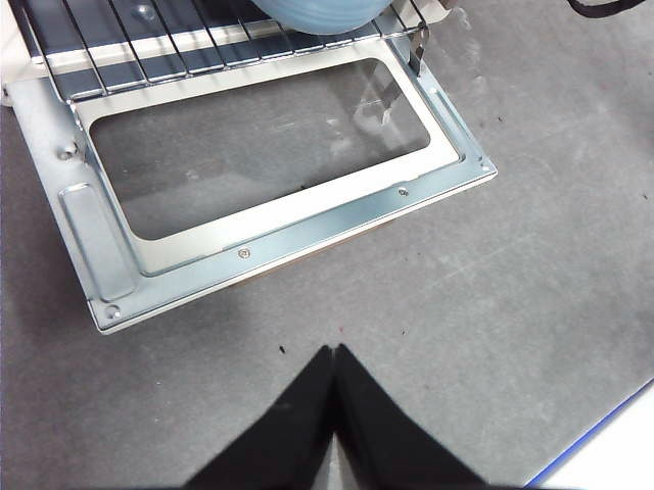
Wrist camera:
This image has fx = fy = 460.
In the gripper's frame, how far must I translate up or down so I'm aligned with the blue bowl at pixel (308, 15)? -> up by 0.103 m
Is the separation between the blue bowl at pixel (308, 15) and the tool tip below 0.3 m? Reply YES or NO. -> YES
